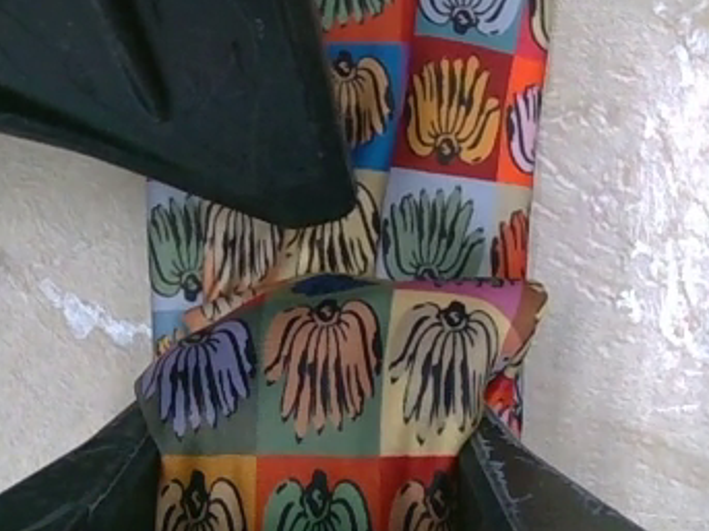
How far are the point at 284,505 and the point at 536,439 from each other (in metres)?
0.061

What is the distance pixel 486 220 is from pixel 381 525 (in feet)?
0.192

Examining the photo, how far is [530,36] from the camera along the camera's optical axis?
15.4 cm

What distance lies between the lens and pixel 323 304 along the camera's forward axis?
12.7 centimetres

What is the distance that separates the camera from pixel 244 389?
121 mm

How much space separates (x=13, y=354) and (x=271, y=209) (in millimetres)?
63

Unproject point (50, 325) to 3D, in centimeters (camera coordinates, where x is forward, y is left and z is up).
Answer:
(16.3, 5.5, -1.1)

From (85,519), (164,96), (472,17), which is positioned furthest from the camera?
(472,17)

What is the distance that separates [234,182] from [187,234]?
33mm

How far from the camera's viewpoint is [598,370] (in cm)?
16.1

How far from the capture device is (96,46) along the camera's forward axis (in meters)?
0.106

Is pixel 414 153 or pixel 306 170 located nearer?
pixel 306 170

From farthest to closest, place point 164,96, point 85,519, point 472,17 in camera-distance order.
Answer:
point 472,17
point 164,96
point 85,519

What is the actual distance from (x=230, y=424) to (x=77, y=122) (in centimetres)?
4.4

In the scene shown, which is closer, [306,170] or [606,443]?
[306,170]

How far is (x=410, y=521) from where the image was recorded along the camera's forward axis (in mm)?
117

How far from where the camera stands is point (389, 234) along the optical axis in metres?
0.155

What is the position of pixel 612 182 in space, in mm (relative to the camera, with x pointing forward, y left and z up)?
(162, -47, 15)

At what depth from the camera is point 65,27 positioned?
0.338ft

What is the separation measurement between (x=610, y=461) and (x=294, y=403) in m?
0.070

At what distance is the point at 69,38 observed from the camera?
104mm

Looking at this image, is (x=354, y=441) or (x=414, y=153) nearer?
(x=354, y=441)

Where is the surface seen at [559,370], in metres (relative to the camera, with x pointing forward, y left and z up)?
(0.161, -0.037, -0.019)
